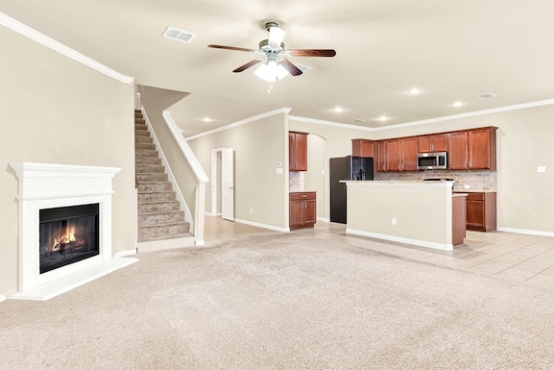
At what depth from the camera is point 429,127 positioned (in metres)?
8.04

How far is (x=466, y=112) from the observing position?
23.6ft

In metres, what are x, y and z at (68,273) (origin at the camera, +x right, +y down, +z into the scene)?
(-2.38, 1.01, 3.64)

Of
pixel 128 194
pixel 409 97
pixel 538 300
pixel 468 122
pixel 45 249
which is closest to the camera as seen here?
pixel 538 300

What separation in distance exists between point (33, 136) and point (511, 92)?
7.11 meters

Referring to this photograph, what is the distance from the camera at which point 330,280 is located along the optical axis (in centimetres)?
351

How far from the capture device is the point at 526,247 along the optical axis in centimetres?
514

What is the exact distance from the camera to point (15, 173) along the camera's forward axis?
10.2 ft

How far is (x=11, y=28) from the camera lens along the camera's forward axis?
3070 millimetres

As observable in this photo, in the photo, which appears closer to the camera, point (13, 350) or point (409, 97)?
point (13, 350)

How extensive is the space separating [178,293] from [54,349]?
113 centimetres

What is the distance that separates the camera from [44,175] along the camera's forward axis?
10.9 ft

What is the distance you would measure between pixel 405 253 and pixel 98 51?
4947 mm

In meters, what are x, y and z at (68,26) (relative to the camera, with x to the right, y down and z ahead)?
(-2.06, -1.57, 3.14)

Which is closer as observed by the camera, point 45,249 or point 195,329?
point 195,329

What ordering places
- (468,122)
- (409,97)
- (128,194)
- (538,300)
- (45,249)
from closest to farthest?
(538,300) → (45,249) → (128,194) → (409,97) → (468,122)

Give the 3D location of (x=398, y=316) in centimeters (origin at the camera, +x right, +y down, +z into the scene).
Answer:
(99, 107, 257)

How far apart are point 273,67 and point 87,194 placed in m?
2.71

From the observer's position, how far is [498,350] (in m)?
2.05

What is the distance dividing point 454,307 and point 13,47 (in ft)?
15.7

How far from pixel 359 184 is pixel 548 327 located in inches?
166

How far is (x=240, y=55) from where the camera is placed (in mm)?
3872

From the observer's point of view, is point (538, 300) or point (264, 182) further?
point (264, 182)
